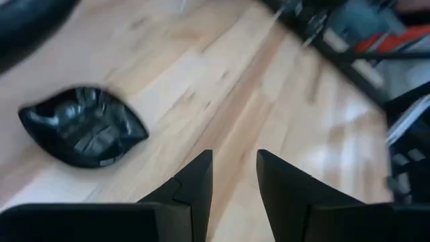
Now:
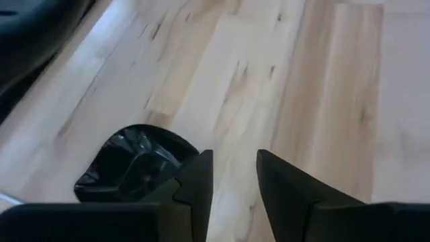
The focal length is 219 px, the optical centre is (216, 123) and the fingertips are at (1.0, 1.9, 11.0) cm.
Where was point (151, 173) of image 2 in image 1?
[104, 131]
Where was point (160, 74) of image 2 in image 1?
[129, 60]
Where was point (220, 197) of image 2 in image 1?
[144, 168]
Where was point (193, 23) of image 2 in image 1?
[168, 39]
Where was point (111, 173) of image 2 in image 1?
[55, 108]
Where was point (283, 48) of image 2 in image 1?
[219, 95]
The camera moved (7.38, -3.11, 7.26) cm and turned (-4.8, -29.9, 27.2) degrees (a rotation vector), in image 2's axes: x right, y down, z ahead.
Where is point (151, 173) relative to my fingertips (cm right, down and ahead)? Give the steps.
In image 1: (104, 131)
Lens distortion: small
Corrected for the turn = (104, 131) rotated by (4.8, 29.9, -27.2) degrees = (233, 133)
Shift in x = 233 - 151 = 82 px
Pixels from centre = 233 - 216 = 17 px
Depth = (focal length * move right - pixels from centre * move ahead) / shift = (219 * 7.38 - 17 * 7.26) / 82 = (1616.22 - 123.42) / 82 = 1492.8 / 82 = 18.2 cm
Right of the camera = (x - centre x) * depth / focal length = (151 - 216) * 18.2 / 219 = -5.4 cm
Down from the camera = (y - centre y) * depth / focal length = (173 - 123) * 18.2 / 219 = 4.2 cm
From the fingertips = (right, down, depth) - fingertips = (-5.4, 4.2, 18.2) - (1.0, 1.9, 11.0) = (-6.4, 2.3, 7.2) cm
Between the fingers? no
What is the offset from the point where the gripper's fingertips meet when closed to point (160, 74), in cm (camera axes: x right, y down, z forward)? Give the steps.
In image 1: (129, 60)
Lens distortion: small
Corrected for the turn = (129, 60) rotated by (4.8, 29.9, -27.2) degrees = (221, 65)
Shift in x = 221 - 160 = 61 px
Pixels from centre = 221 - 216 = 5 px
Depth = (focal length * move right - pixels from centre * move ahead) / shift = (219 * 7.38 - 5 * 7.26) / 61 = (1616.22 - 36.3) / 61 = 1579.92 / 61 = 25.9 cm
Right of the camera = (x - centre x) * depth / focal length = (160 - 216) * 25.9 / 219 = -6.6 cm
Down from the camera = (y - centre y) * depth / focal length = (74 - 123) * 25.9 / 219 = -5.8 cm
From the fingertips = (right, down, depth) - fingertips = (-6.6, -5.8, 25.9) - (1.0, 1.9, 11.0) = (-7.6, -7.7, 14.9) cm
Between the fingers? no
